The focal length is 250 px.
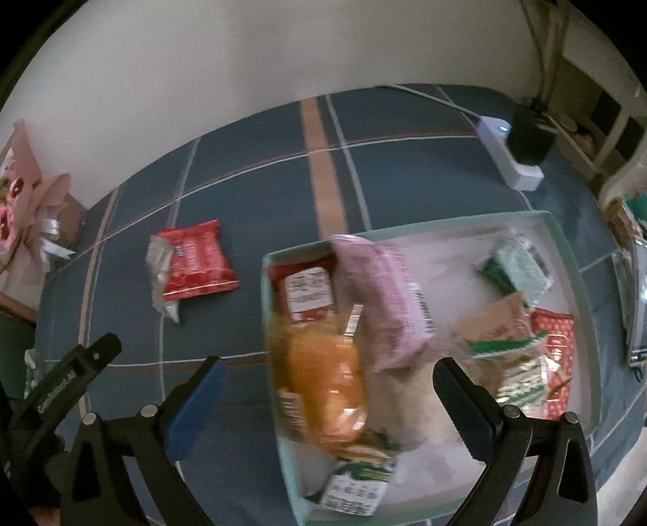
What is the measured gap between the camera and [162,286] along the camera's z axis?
0.633ft

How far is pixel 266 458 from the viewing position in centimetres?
17.0

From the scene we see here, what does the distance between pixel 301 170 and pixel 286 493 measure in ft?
1.092

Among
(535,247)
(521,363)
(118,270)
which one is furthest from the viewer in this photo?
(118,270)

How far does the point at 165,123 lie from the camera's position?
0.307 m

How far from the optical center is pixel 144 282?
259mm

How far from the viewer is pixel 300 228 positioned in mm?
239

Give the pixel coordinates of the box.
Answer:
(445, 270)

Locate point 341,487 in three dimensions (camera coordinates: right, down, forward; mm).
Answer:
(13, 143, 131)

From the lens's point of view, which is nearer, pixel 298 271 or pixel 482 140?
pixel 298 271

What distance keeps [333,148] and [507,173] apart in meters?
0.218

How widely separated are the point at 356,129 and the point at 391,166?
86 mm

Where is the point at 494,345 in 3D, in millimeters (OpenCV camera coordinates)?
(111, 40, 131)

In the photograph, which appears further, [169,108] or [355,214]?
[169,108]

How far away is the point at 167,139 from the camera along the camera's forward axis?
1.106ft

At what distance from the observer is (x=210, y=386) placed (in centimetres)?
8.7

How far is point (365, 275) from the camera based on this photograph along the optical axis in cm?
16.2

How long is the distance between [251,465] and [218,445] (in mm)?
37
